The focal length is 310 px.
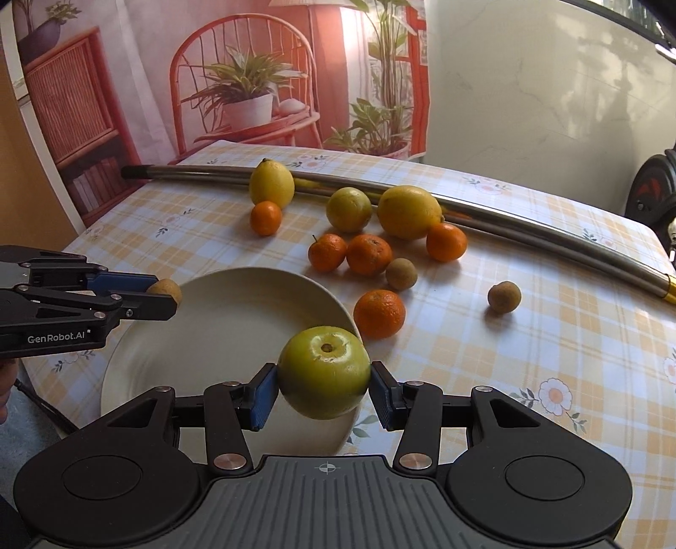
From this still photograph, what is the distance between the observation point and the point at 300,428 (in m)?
0.182

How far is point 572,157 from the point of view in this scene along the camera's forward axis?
0.923 meters

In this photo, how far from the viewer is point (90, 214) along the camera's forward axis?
0.616 metres

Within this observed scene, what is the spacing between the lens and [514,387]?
187 mm

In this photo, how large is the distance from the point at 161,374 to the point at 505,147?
1.407 m

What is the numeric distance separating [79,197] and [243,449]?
0.827 m

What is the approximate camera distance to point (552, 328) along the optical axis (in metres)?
0.213

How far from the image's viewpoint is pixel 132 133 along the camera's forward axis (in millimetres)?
574

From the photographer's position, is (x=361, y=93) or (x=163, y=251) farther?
(x=361, y=93)

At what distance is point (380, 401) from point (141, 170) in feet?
2.102

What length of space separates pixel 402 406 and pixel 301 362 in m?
0.046

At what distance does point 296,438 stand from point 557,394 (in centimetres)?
18.6

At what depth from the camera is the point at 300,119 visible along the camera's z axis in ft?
2.638

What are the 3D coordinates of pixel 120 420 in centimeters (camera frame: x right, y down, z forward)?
(-5.5, 3.4, 6.7)

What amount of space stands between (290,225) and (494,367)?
0.836 ft

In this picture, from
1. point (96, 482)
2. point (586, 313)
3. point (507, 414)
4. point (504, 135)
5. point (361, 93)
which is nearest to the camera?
point (96, 482)

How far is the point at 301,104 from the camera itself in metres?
0.779

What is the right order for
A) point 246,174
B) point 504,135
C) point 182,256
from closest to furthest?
point 182,256
point 246,174
point 504,135

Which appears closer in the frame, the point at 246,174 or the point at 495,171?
the point at 246,174

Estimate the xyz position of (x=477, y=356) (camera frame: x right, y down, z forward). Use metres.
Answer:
(0.112, 0.044, 0.210)

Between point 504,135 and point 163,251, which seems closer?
point 163,251

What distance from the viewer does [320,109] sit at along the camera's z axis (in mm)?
824

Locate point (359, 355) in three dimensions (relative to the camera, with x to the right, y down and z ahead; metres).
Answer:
(0.014, 0.024, 0.128)
